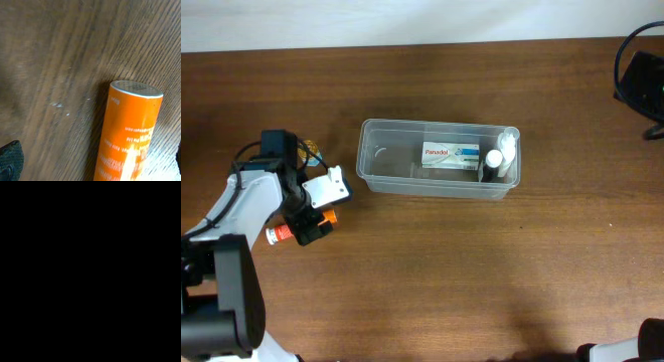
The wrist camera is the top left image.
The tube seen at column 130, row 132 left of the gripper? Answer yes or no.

no

